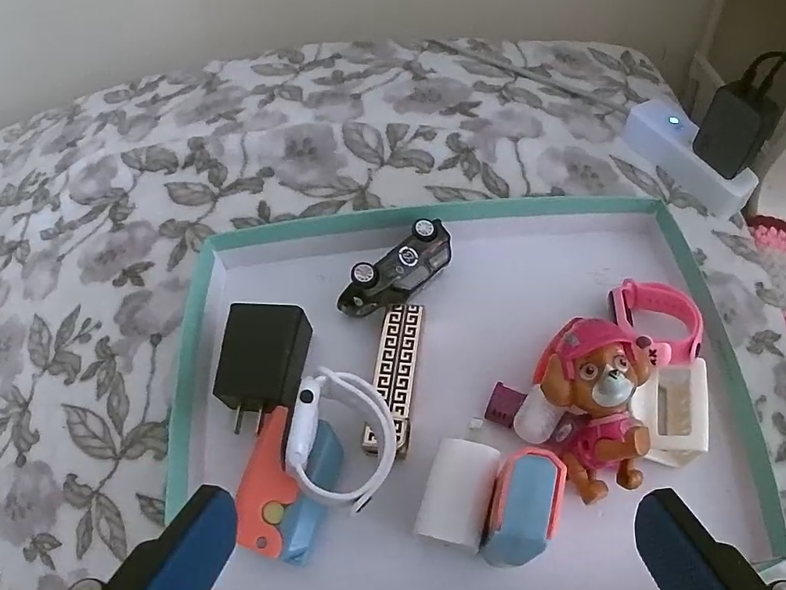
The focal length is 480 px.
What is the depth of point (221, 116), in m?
0.38
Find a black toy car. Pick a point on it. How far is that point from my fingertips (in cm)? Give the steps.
Where the fingertips would meet: pixel (436, 481), depth ≈ 12.9 cm
Black toy car: pixel (386, 282), depth ≈ 24.7 cm
Ahead = object depth - fingertip depth = 24.7 - 12.9 = 11.8 cm
Right of the fingertips ≈ -2.5 cm
Down from the fingertips ≈ -7.1 cm
Total distance = √(ahead² + right² + down²) = √(11.8² + (-2.5)² + (-7.1)²) = 14.0 cm
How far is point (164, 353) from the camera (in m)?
0.26
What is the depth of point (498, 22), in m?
0.46
